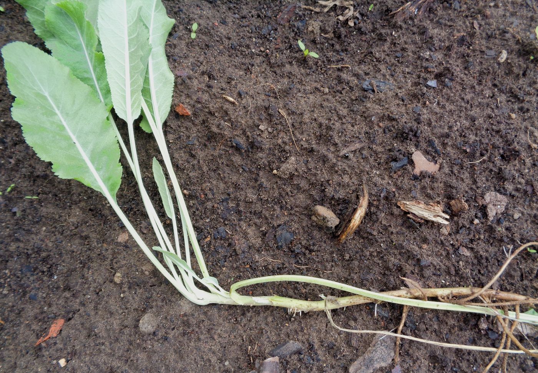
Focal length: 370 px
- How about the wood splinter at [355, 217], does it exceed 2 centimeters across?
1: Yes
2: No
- 2
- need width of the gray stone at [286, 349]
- 1.1 centimeters
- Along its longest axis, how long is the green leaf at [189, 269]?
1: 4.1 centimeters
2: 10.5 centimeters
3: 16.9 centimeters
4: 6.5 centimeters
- 4
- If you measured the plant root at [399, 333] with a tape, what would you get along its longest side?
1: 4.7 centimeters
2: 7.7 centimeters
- 1
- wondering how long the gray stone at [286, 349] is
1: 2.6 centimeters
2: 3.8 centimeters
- 1
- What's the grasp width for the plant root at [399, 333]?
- 0.4 centimeters
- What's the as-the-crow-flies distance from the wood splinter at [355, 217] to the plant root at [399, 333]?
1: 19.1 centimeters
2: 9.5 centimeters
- 2
